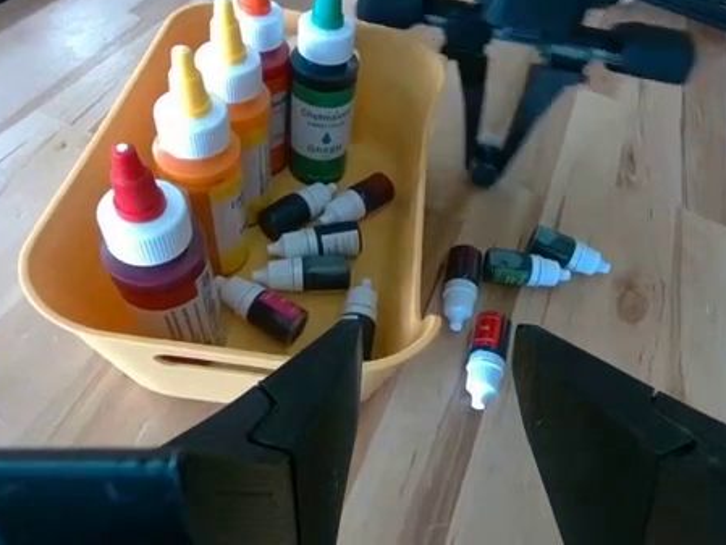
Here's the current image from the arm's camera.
<question>If you cut the photo vertically between the tiny vial near (369,194) and the white cap near (143,243), would the white cap near (143,243) be on the left-hand piece?</question>
<answer>Yes</answer>
<question>After turning this image 90 degrees to the right, is the orange tray near (186,369) in the bottom or top half?</question>
<answer>Top</answer>
<question>From the camera's perspective, if the gripper moves sideways to knock the white cap near (143,243) aside, is the gripper side closest to the white cap near (143,243) its right or left?</question>
<answer>Left</answer>
<question>If the dark white-capped vial near (316,272) is the target, is a leftward correction in the camera view the wrong move?</question>
<answer>No</answer>
<question>Which side edge, left or right, could the orange tray near (186,369) reach only after the longer sideways trip?</question>
<answer>Right</answer>
<question>Relative to the dark white-capped vial near (316,272), is a rightward gripper move in the camera view a move toward or away from it?</question>
<answer>Away from</answer>
